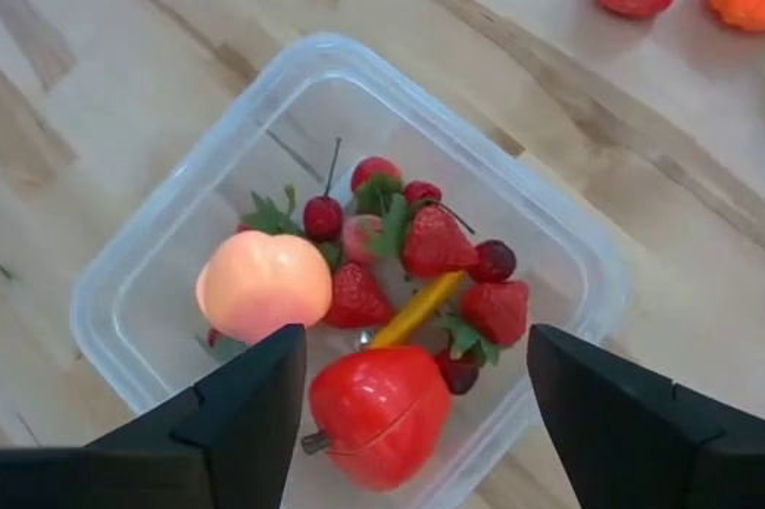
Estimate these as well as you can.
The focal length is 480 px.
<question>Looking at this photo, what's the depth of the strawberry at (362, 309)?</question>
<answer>The strawberry at (362, 309) sits about 22.2 centimetres away.</answer>
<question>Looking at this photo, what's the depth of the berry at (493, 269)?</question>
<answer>The berry at (493, 269) sits about 22.3 centimetres away.</answer>
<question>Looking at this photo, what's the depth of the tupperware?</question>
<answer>The tupperware sits about 27.1 centimetres away.</answer>
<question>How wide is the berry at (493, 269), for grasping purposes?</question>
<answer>Around 1.8 centimetres across.</answer>
